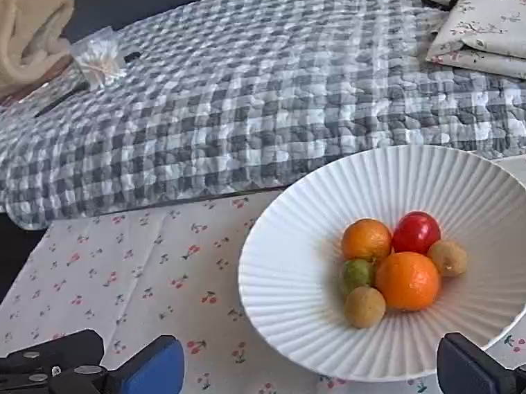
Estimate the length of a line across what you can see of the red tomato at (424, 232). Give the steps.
Actual size ≈ 3.4 cm
Edges: (393, 231), (441, 234)
Size in pixels = √((441 − 393)² + (234 − 231)²) = 48 px
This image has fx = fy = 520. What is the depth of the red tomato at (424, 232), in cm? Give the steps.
Distance from the camera = focal length × actual size ÷ size in pixels = 520 × 3.4 ÷ 48 = 36.8 cm
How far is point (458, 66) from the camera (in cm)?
46.5
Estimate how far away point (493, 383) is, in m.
0.098
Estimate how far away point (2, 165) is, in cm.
64.7
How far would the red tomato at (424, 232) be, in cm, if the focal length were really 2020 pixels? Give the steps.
Distance from the camera = focal length × actual size ÷ size in pixels = 2020 × 3.4 ÷ 48 = 143.1 cm
